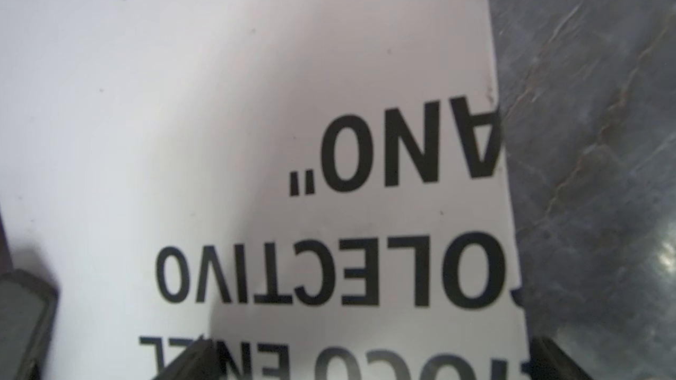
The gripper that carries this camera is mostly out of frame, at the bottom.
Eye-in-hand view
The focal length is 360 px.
In this image, the white book seen at (223, 22) sits on the gripper's left.
Measured along the approach axis, the fingertips are short of the white book seen at (223, 22) by 3.2 cm.
